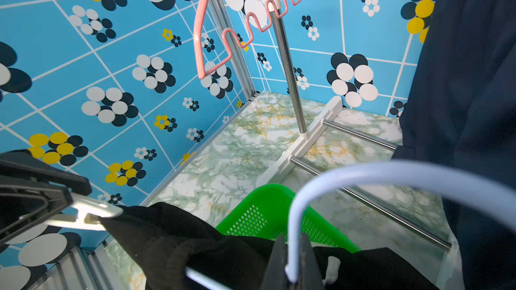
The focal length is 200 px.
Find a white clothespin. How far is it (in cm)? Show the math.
Pixel: (91, 209)
Edges: (80, 229), (87, 197)
Size in the image = √((87 - 80)² + (229 - 197)²) = 33 px
True size ≈ 2.7 cm
Depth = focal length × true size / size in the image = 200 × 2.7 / 33 = 16.4 cm
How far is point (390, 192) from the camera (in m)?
0.466
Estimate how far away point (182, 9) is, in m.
0.638
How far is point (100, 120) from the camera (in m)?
0.541
